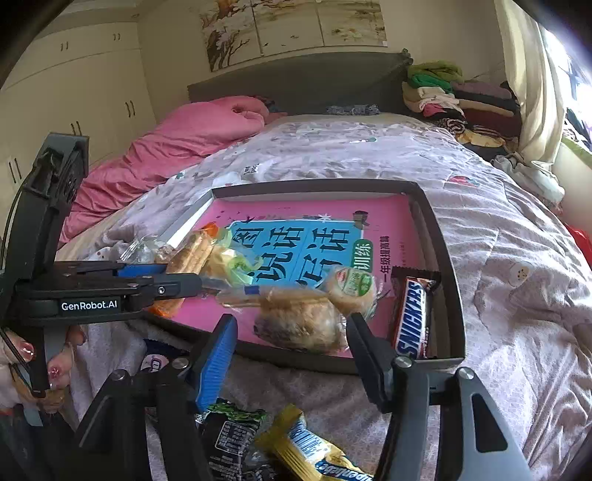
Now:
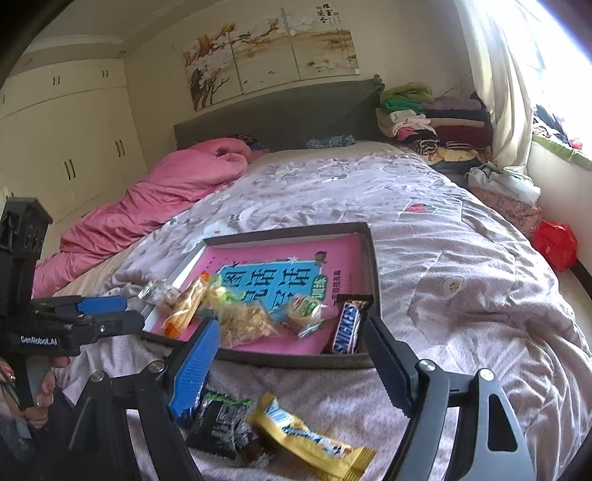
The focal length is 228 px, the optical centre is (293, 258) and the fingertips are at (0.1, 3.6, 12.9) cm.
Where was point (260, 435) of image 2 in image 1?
[280, 471]
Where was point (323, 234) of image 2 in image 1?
[362, 191]
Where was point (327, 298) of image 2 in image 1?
[375, 270]
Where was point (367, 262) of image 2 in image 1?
[422, 229]
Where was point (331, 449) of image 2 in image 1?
out of view
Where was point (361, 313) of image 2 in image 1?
[428, 296]
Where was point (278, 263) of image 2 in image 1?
[305, 221]
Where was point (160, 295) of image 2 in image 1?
[149, 255]
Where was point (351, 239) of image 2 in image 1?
[398, 201]
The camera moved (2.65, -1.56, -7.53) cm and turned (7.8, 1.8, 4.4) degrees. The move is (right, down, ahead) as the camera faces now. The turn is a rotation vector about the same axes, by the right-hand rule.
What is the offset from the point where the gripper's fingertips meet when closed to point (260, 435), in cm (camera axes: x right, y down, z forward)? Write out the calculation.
Same point in image 1: (280, 471)
Lens distortion: too large to triangulate
Estimated depth ~ 14.3 cm
Right of the camera ~ -2.7 cm
Down from the camera ~ 14.4 cm
Offset = (right, down, depth) - fingertips = (-2.7, 14.4, 14.3) - (0.1, 3.6, 12.9) = (-2.8, 10.8, 1.4) cm
Between the fingers? no
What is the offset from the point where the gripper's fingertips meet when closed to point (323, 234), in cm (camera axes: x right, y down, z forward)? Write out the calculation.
Same point in image 1: (362, 191)
Lens distortion: too large to triangulate
Estimated depth ~ 36.1 cm
Right of the camera ~ 4.9 cm
Down from the camera ~ -3.9 cm
Offset = (right, down, depth) - fingertips = (4.9, -3.9, 36.1) - (0.1, 3.6, 12.9) = (4.8, -7.5, 23.2) cm
Between the fingers? no
